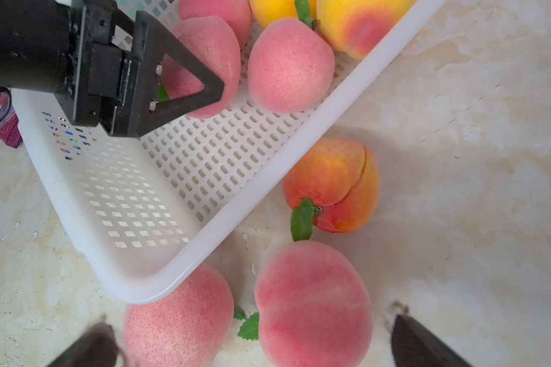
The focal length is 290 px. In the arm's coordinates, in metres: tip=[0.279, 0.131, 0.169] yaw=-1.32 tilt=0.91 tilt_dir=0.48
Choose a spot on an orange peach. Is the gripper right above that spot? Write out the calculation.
Orange peach: pixel (333, 187)
Going straight down, the gripper lands at: (295, 325)
Gap right in the image: about 0.030 m
Gap up in the image: about 0.082 m
Image right, in the arm's axes = (cos(yaw), sin(yaw)) = (cos(-1.32), sin(-1.32)) = (0.248, -0.969)
Image up, in the arm's axes = (-sin(yaw), cos(yaw)) = (0.969, 0.248)
Move = gap right * image right + gap up * image up = 0.030 * (0.248, -0.969) + 0.082 * (0.969, 0.248) = (0.087, -0.009) m
Target = tip + move = (0.279, 0.131) + (0.087, -0.009) = (0.366, 0.122) m
Distance to move = sqrt(0.087^2 + (-0.009)^2) = 0.087 m
Lined up (within 0.02 m)? 0.087 >= 0.02, so no
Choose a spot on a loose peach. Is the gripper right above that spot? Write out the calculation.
Loose peach: pixel (313, 312)
Going straight down, the gripper lands at: (295, 325)
Gap right in the image: about 0.011 m
Gap up in the image: about 0.006 m
Image right, in the arm's axes = (cos(yaw), sin(yaw)) = (cos(-1.32), sin(-1.32)) = (0.248, -0.969)
Image up, in the arm's axes = (-sin(yaw), cos(yaw)) = (0.969, 0.248)
Move = gap right * image right + gap up * image up = 0.011 * (0.248, -0.969) + 0.006 * (0.969, 0.248) = (0.009, -0.009) m
Target = tip + move = (0.279, 0.131) + (0.009, -0.009) = (0.288, 0.122) m
Distance to move = sqrt(0.009^2 + (-0.009)^2) = 0.013 m
Lined up (within 0.02 m)? 0.013 < 0.02, so yes
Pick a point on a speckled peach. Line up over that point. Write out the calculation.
Speckled peach: pixel (179, 325)
Going straight down, the gripper lands at: (295, 325)
Gap right in the image: about -0.074 m
Gap up in the image: about -0.002 m
Image right, in the arm's axes = (cos(yaw), sin(yaw)) = (cos(-1.32), sin(-1.32)) = (0.248, -0.969)
Image up, in the arm's axes = (-sin(yaw), cos(yaw)) = (0.969, 0.248)
Move = gap right * image right + gap up * image up = -0.074 * (0.248, -0.969) + (-0.002) * (0.969, 0.248) = (-0.020, 0.071) m
Target = tip + move = (0.279, 0.131) + (-0.020, 0.071) = (0.259, 0.202) m
Distance to move = sqrt((-0.020)^2 + 0.071^2) = 0.074 m
Lined up before the move (within 0.02 m)? 0.074 >= 0.02, so no
